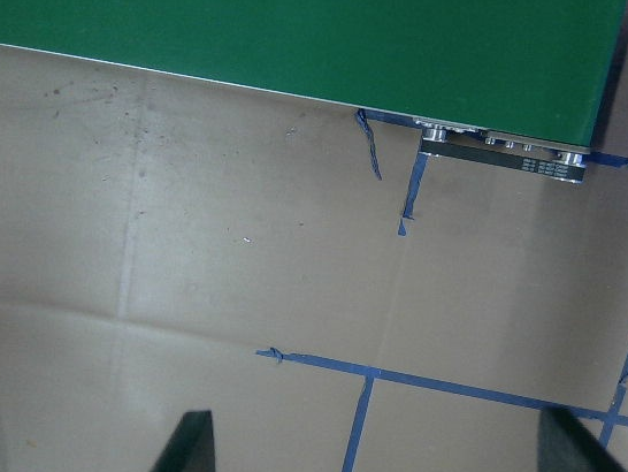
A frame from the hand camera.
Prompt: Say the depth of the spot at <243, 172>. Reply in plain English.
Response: The spot at <243, 172> sits 48.4 cm from the camera.

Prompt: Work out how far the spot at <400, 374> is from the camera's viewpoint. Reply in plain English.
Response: The camera is separated from the spot at <400, 374> by 51.4 cm.

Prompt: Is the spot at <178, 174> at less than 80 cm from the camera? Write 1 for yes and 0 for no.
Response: 1

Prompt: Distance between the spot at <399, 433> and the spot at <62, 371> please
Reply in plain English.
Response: From the spot at <399, 433> to the spot at <62, 371> it is 33.7 cm.

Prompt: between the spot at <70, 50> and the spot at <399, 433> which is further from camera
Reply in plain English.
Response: Of the spot at <70, 50> and the spot at <399, 433>, the more remote from the camera is the spot at <399, 433>.

